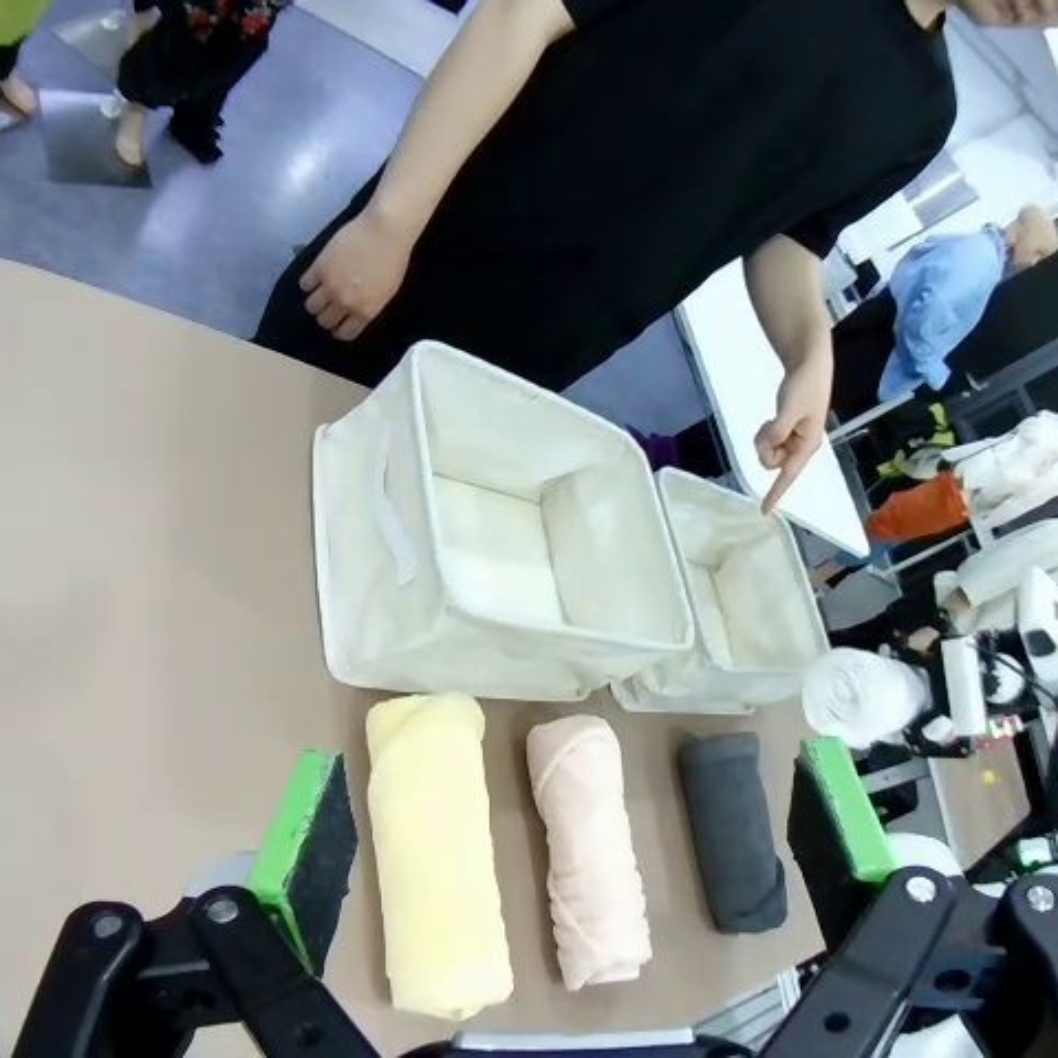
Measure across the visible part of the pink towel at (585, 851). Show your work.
Real size ≈ 6.5 cm
Endpoints: (549, 857), (632, 845)
Apparent size = √((632 - 549)² + (857 - 845)²) = 84 px
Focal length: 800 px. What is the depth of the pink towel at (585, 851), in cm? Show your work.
Depth = focal length × real size / apparent size = 800 × 6.5 / 84 = 61.9 cm
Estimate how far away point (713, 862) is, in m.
0.725
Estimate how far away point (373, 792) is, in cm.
50.3
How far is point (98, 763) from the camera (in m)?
0.390
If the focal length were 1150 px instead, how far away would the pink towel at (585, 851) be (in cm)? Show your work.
Depth = focal length × real size / apparent size = 1150 × 6.5 / 84 = 89.0 cm
